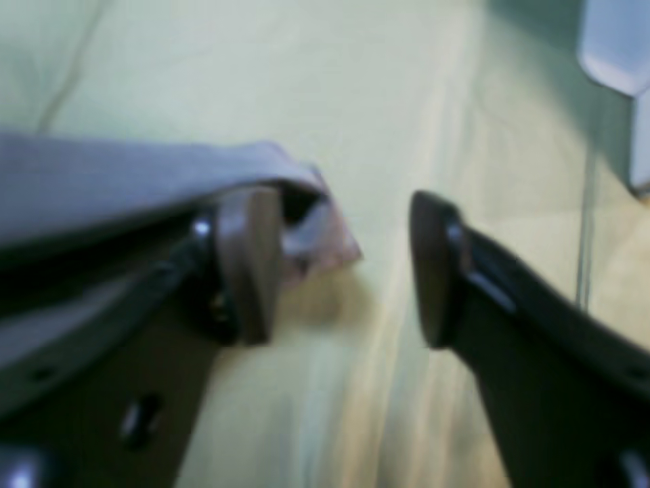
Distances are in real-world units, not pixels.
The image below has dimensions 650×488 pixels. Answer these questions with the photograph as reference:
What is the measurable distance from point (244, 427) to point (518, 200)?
254 mm

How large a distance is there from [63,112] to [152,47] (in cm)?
7.1

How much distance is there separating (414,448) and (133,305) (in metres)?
0.211

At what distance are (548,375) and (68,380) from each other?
0.248 ft

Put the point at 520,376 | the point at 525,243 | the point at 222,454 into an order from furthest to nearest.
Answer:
the point at 525,243, the point at 222,454, the point at 520,376

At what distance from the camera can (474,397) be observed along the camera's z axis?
241 mm

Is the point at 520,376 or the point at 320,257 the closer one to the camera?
the point at 520,376

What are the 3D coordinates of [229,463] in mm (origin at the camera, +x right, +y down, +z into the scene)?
(-52, 121, 206)

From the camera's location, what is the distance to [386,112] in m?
0.282

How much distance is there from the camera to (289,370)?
223mm

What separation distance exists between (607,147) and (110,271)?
15.74 inches

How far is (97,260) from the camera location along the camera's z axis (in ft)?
0.648

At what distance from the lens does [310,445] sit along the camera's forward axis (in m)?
0.215

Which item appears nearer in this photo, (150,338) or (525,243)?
(150,338)

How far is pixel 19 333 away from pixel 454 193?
0.272 m

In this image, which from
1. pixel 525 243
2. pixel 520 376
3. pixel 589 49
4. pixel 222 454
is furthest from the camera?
pixel 589 49

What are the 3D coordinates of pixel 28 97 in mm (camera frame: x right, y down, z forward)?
(-178, -88, 230)

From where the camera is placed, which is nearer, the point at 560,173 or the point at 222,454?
the point at 222,454

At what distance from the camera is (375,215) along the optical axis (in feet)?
0.849

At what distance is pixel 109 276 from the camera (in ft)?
0.648

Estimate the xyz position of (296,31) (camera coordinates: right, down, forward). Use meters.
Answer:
(-0.021, -0.161, 0.283)

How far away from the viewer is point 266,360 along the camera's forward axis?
0.222 meters

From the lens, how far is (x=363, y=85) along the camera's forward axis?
284 mm
